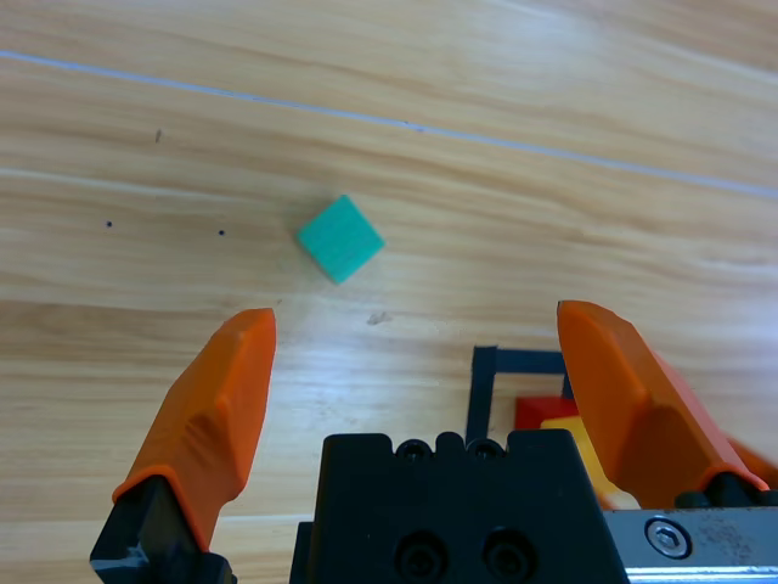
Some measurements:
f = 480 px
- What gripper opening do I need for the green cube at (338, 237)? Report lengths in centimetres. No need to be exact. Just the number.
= 4
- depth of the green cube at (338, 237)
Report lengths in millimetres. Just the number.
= 293
